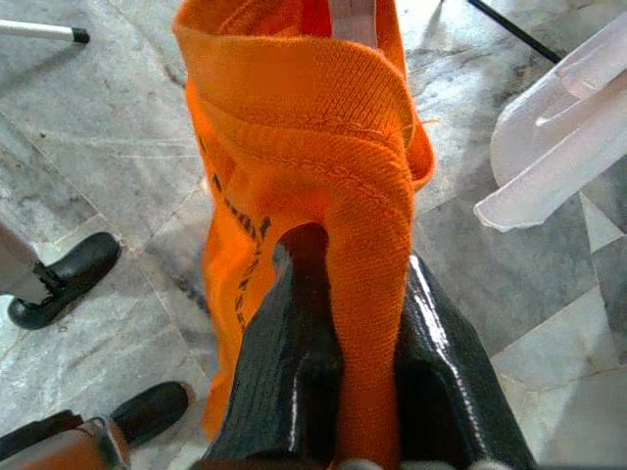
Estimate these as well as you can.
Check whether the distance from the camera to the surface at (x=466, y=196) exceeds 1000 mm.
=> no
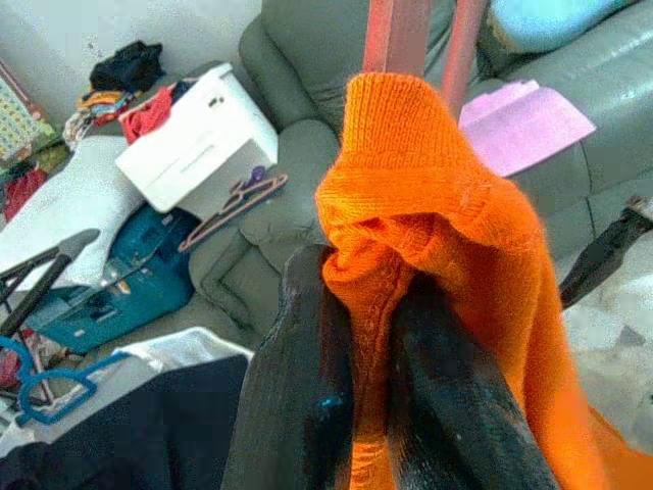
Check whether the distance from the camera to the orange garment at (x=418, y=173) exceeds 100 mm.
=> no
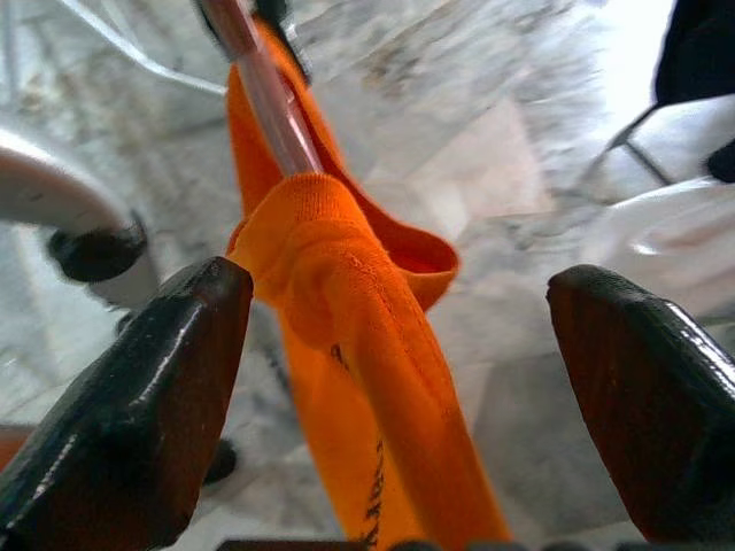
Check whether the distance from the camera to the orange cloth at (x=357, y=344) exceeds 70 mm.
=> yes
